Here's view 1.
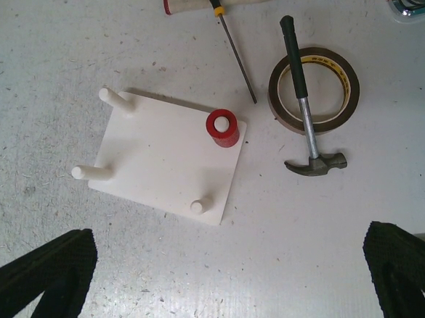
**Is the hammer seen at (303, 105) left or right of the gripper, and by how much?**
It's 0.079 metres to the right.

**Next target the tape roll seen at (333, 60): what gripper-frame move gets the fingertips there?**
Move the gripper 0.120 metres to the right, 0.013 metres up and 0.257 metres forward.

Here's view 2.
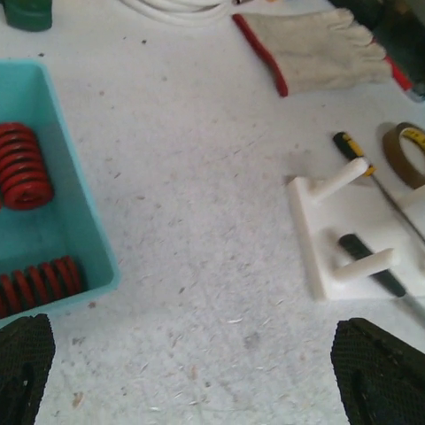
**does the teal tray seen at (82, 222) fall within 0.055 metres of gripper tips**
No

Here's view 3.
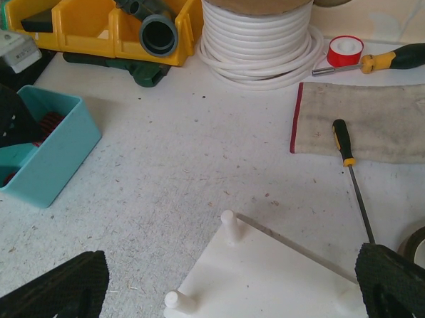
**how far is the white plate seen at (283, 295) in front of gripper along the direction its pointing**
0.110 metres from the fingertips.

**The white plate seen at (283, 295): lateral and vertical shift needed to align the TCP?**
That's 0.055 metres to the right and 0.157 metres down.

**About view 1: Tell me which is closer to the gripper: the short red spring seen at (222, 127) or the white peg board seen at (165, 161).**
Go with the short red spring.

